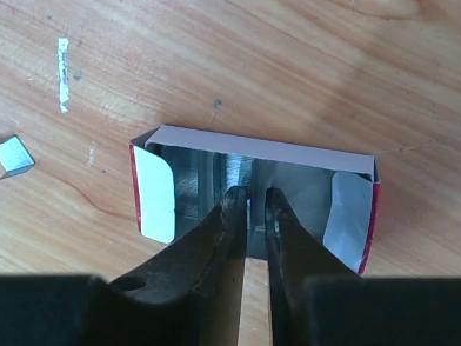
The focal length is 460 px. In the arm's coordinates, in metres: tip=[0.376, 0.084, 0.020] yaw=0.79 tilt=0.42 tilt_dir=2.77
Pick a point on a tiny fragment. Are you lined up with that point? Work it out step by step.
Tiny fragment: at (11, 152)
Spot straight below the gripper: (258, 190)
Offset right in the image ≈ -0.091 m
Offset up in the image ≈ 0.005 m
Image right, in the arm's axes = (cos(yaw), sin(yaw)) = (cos(0.79), sin(0.79)) = (0.704, 0.710)
Image up, in the arm's axes = (-sin(yaw), cos(yaw)) = (-0.710, 0.704)
Move = offset right × image right + offset up × image up = -0.091 × (0.704, 0.710) + 0.005 × (-0.710, 0.704) = (-0.068, -0.061) m
New position = tip + move = (0.376, 0.084) + (-0.068, -0.061) = (0.308, 0.023) m
Distance to move = √((-0.068)² + (-0.061)²) = 0.091 m
Lined up (within 0.02 m)? 0.091 ≥ 0.02, so no
